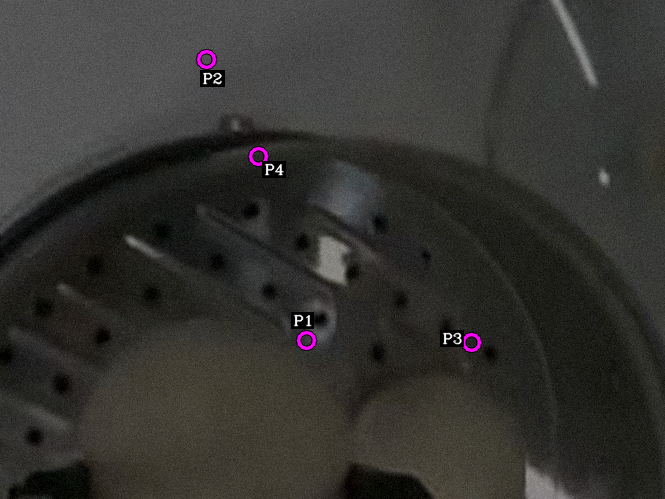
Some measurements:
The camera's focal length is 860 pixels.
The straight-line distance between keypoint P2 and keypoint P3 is 206 millimeters.
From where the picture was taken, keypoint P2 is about 459 millimeters away.
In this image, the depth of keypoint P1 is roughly 347 millimeters.
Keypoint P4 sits 307 millimeters from the camera.
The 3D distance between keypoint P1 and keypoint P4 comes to 81 millimeters.
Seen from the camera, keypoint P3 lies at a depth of 375 millimeters.
